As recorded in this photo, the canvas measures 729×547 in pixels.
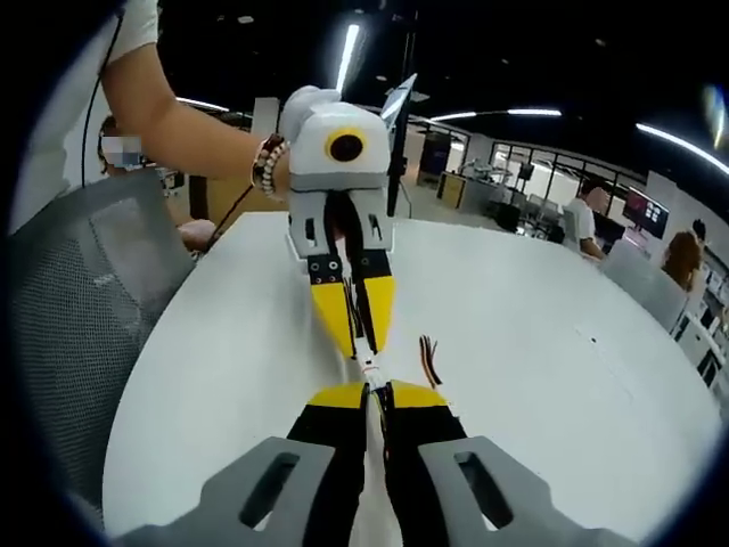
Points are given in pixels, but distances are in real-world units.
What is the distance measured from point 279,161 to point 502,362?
1.014 feet

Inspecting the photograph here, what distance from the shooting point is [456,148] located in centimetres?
540.9

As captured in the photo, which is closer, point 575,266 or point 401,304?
point 401,304

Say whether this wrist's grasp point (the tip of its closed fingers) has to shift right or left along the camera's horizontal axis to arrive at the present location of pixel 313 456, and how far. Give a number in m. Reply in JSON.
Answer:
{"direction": "left", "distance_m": 0.027}

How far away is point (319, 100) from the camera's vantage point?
5.85 inches

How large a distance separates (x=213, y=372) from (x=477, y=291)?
1.160 feet

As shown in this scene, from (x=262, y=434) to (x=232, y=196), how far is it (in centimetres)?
190.0

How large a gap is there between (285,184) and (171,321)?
193 mm

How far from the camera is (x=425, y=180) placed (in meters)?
5.457

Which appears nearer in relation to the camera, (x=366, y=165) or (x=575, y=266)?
(x=366, y=165)

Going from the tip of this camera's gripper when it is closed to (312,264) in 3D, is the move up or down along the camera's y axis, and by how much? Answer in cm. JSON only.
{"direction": "up", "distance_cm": 6.3}

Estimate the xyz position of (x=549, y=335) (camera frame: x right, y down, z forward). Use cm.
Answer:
(24.8, 8.2, 26.2)

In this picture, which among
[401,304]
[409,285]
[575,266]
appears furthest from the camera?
[575,266]

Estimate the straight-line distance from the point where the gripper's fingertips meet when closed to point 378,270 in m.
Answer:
0.068

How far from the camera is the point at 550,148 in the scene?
4.255 m

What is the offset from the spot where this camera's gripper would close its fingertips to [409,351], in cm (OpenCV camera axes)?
(2.4, 1.6, 9.4)

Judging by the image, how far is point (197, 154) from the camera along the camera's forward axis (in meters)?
0.207

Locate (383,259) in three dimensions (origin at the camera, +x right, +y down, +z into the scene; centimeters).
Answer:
(0.7, -1.2, 16.6)

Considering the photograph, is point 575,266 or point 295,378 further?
point 575,266

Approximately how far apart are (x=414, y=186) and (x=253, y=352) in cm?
573.9

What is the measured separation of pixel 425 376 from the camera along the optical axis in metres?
0.195

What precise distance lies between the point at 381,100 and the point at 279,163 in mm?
6273

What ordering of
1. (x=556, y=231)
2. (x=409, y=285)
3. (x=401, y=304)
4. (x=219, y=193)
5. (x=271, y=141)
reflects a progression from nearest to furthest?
(x=271, y=141) < (x=401, y=304) < (x=409, y=285) < (x=219, y=193) < (x=556, y=231)

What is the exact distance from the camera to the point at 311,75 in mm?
3645

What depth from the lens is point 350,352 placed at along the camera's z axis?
139 mm

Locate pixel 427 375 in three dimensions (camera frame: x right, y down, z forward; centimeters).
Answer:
(4.9, 8.7, 19.6)

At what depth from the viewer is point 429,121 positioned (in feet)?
16.711
